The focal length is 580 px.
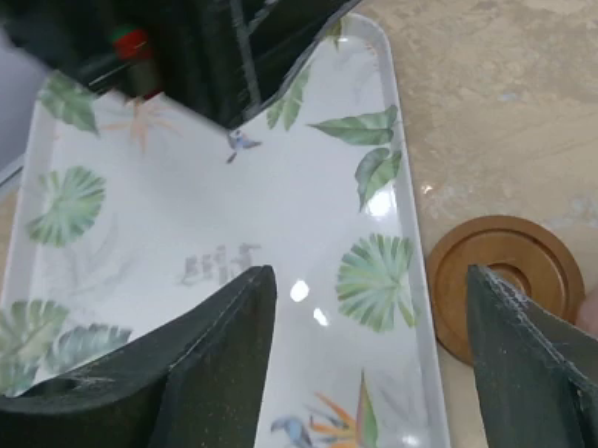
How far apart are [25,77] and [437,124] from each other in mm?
345

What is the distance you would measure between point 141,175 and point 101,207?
3.9 centimetres

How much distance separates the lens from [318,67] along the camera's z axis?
0.491 meters

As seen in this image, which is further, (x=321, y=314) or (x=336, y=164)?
(x=336, y=164)

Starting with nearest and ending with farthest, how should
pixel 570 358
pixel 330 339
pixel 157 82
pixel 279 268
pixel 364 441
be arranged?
pixel 570 358
pixel 157 82
pixel 364 441
pixel 330 339
pixel 279 268

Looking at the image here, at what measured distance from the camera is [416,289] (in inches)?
15.68

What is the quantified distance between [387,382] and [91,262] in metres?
0.241

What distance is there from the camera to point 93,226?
1.554 feet

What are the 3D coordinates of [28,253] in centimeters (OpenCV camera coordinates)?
(-20.6, 2.2, 47.6)

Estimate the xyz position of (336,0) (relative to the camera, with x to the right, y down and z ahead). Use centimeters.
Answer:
(1.2, -6.9, 17.7)

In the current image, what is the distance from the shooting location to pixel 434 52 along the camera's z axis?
1.576 ft

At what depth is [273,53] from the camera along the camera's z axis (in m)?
0.164

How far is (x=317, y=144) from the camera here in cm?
46.1

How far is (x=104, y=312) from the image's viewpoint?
0.442 meters

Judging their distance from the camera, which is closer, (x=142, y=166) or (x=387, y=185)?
(x=387, y=185)

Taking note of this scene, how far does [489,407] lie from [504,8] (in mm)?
453

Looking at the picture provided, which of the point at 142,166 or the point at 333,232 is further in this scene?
the point at 142,166

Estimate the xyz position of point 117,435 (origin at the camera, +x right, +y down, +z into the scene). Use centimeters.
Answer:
(-1.9, 2.2, 6.4)

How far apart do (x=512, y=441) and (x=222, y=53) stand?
0.335ft

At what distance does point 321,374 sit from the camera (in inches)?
15.35

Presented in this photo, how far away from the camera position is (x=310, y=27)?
17.3 cm

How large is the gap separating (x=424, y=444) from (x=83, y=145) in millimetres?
360

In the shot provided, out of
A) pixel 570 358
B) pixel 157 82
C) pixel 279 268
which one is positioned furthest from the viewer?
pixel 279 268
